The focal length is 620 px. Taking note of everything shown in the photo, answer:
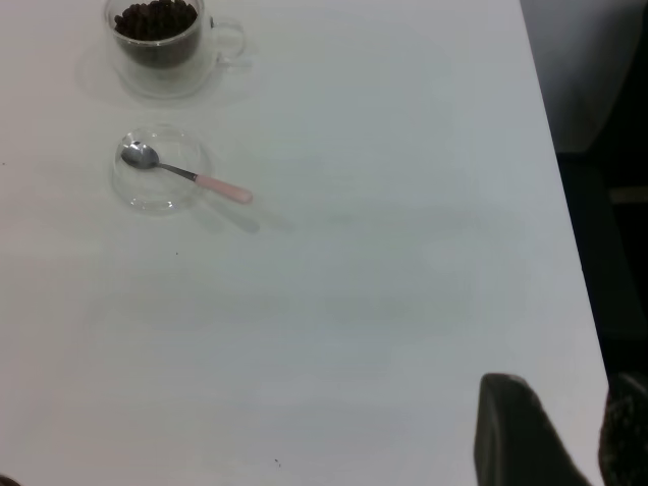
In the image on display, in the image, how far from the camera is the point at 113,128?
0.568m

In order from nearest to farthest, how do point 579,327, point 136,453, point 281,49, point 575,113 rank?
point 136,453, point 579,327, point 281,49, point 575,113

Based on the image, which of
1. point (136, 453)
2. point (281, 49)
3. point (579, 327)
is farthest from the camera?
point (281, 49)

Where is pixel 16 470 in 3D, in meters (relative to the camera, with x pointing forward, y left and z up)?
(0.425, 0.210, -0.156)

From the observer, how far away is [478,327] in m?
0.490

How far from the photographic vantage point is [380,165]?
1.839 feet

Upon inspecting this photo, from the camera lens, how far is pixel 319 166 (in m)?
0.557

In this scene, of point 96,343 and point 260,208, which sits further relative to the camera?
point 260,208

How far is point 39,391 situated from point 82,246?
12.1cm

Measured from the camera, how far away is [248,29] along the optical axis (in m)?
0.636

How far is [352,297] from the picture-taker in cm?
49.8

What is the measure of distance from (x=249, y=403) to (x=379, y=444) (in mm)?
98

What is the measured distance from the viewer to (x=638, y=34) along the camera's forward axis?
874 mm

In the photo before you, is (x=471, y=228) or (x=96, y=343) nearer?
(x=96, y=343)

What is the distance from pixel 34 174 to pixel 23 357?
166 millimetres

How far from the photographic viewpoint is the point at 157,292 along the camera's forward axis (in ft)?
1.615

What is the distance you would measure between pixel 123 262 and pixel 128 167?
94 millimetres

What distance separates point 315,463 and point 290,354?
0.081 m

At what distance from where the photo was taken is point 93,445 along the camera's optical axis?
1.426 feet

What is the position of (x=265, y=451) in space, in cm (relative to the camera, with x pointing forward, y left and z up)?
(43.7, 4.1, -14.7)

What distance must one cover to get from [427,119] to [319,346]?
0.248m

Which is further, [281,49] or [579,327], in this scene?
[281,49]

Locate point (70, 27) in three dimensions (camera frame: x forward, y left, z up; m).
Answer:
(0.626, 0.253, 0.216)
